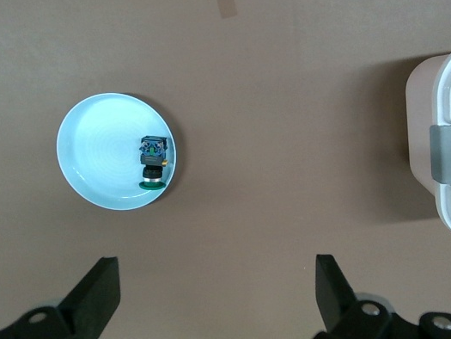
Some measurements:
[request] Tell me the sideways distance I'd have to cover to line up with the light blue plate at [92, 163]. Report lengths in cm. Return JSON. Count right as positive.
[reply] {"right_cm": -22.8}
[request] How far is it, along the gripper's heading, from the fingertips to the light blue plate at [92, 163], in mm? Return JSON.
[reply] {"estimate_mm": 368}
